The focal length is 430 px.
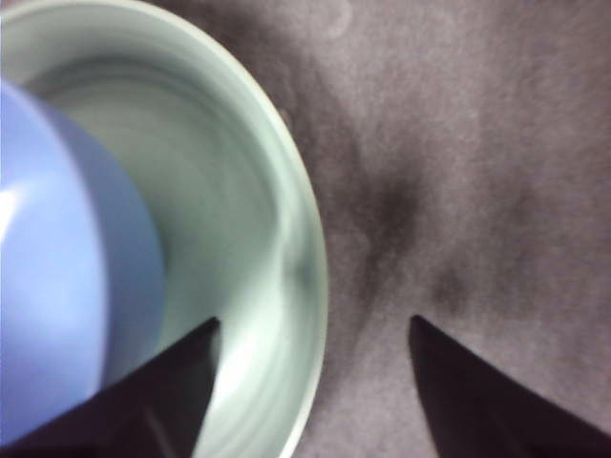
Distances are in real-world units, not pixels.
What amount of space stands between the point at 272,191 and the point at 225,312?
0.048 meters

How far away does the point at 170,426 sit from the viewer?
0.090 meters

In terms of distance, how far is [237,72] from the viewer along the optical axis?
13.4 centimetres

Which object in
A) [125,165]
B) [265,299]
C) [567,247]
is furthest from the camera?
[125,165]

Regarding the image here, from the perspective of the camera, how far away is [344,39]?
6.00 inches

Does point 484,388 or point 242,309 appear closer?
point 484,388

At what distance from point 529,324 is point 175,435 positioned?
0.105 metres

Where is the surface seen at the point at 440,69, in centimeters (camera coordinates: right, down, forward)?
(4.2, -5.2, 14.3)

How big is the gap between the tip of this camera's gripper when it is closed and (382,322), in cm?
3.1

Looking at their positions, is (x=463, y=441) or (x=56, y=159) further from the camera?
(x=56, y=159)

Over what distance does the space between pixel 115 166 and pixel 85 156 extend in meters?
0.015

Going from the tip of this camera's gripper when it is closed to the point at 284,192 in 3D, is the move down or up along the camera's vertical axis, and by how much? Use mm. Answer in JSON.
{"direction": "up", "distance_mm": 42}

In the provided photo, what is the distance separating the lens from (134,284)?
11.3 centimetres

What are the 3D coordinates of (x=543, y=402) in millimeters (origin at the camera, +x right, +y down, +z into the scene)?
(42, 32, 78)

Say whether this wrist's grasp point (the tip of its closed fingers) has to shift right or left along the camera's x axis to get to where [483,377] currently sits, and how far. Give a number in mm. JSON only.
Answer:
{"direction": "right", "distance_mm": 33}

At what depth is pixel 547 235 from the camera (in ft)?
0.434

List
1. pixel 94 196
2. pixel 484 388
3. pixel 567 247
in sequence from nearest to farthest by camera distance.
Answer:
1. pixel 484 388
2. pixel 94 196
3. pixel 567 247

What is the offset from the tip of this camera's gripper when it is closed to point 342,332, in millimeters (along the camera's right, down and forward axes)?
(9, 7, 26)

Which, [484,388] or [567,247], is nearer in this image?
[484,388]

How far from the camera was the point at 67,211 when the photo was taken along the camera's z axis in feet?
0.576

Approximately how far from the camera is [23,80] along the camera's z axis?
183 millimetres

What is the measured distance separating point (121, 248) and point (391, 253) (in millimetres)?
83

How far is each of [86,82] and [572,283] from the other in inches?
7.78

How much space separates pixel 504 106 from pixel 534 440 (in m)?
0.103

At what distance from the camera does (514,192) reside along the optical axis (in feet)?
0.444

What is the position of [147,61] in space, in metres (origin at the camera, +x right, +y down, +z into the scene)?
(-0.065, -0.066, 0.171)

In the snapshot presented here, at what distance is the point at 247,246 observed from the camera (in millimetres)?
159
